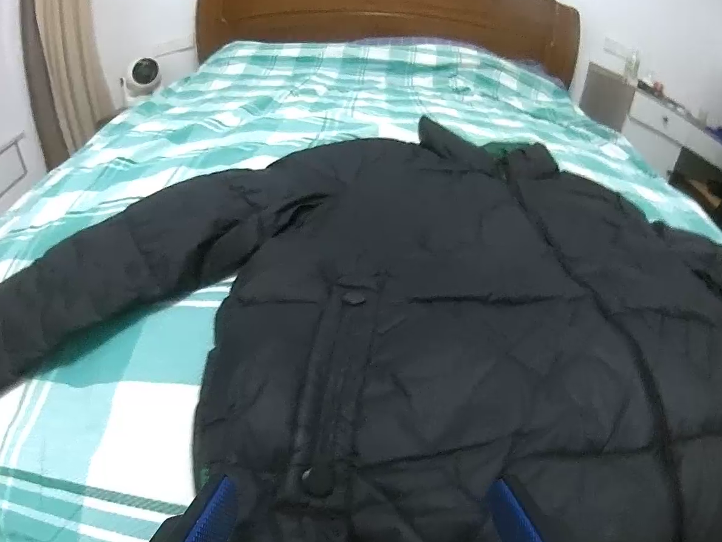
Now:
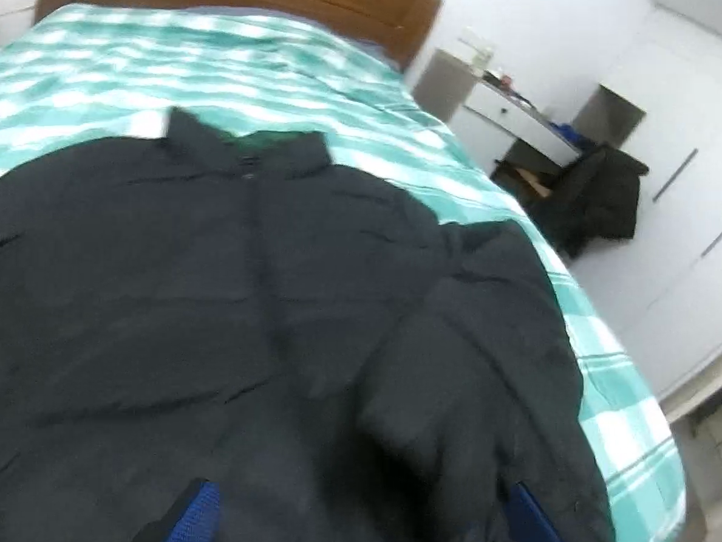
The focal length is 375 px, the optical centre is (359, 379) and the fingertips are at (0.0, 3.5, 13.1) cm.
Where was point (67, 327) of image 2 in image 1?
[417, 253]
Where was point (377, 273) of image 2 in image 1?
[624, 249]
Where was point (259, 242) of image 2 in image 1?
[536, 219]
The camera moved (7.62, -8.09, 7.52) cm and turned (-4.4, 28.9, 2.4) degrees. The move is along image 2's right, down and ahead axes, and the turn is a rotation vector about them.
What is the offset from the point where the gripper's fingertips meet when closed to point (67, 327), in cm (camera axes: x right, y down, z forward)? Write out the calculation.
In image 1: (417, 253)
Lens distortion: too large to triangulate
Depth by eye ≈ 16.3 cm
Right of the camera ≈ -16.5 cm
Down from the camera ≈ -2.9 cm
Offset = (right, down, depth) − fingertips = (-16.5, -2.9, 16.3) − (0.0, 3.5, 13.1) = (-16.5, -6.4, 3.2) cm
Would closing now pinch that exact spot? no
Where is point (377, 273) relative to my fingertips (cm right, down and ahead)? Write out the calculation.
In image 1: (624, 249)
Lens distortion: too large to triangulate
Depth by eye ≈ 30.3 cm
Right of the camera ≈ 1.5 cm
Down from the camera ≈ -8.8 cm
Offset = (right, down, depth) − fingertips = (1.5, -8.8, 30.3) − (0.0, 3.5, 13.1) = (1.5, -12.3, 17.2) cm
Would closing now pinch that exact spot? no
